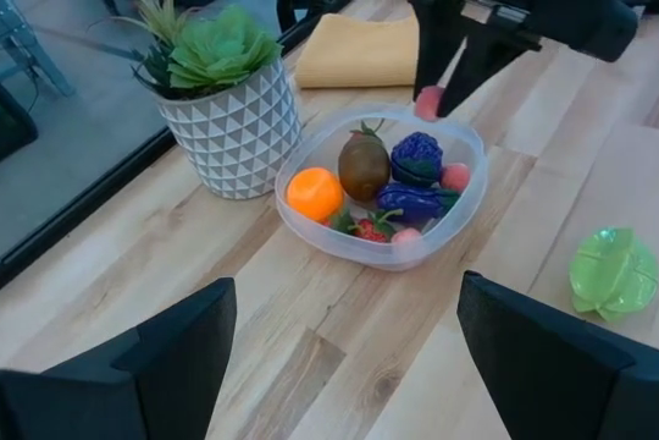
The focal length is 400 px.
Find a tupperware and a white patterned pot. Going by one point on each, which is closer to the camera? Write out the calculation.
Tupperware: at (383, 256), depth ≈ 29.9 cm
White patterned pot: at (234, 127), depth ≈ 36.4 cm
Compare the depths: 29.9 < 36.4
Closer to the camera: tupperware
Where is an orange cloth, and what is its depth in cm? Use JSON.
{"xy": [359, 54], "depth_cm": 51.5}
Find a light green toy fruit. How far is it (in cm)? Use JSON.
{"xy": [614, 268], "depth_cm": 25.9}
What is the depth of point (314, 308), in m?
0.334
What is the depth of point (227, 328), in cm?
9.7
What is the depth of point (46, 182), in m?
2.129
